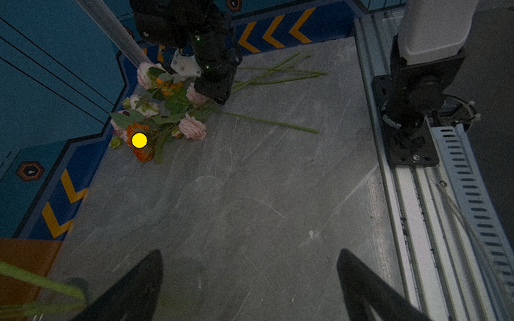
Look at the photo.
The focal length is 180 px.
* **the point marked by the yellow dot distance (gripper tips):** 0.43 m
